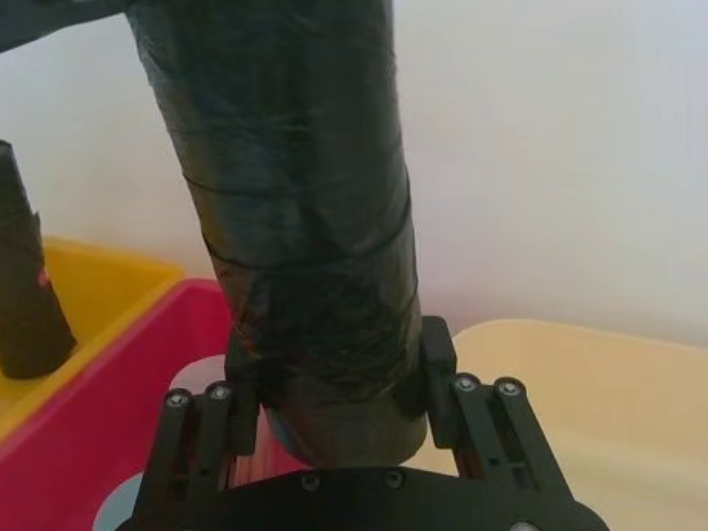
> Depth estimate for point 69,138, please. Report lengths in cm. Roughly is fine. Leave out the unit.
45
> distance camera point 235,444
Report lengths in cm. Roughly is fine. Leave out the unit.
15
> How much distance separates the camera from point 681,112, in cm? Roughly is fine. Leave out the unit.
31
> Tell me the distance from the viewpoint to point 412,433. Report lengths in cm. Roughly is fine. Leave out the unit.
16
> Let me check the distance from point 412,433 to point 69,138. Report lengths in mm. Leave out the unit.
394
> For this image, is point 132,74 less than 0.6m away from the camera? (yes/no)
yes
